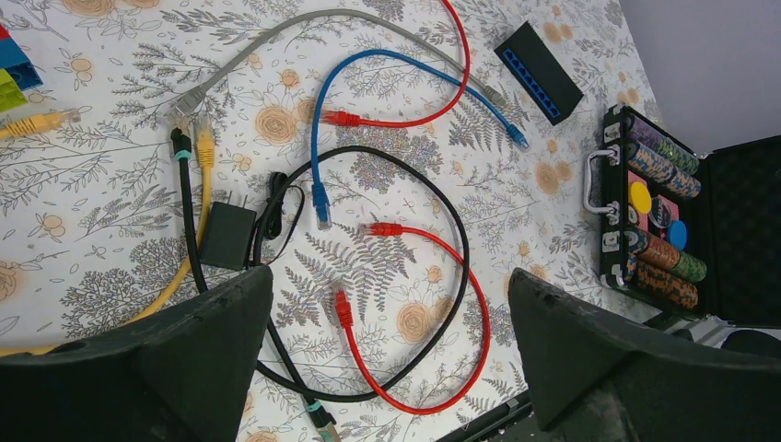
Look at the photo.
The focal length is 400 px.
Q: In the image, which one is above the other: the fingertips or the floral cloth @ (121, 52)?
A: the floral cloth @ (121, 52)
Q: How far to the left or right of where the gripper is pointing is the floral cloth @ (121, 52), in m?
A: 0.229 to the left
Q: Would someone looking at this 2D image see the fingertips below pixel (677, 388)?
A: no
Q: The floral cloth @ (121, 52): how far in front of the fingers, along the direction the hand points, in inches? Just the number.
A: 9.6
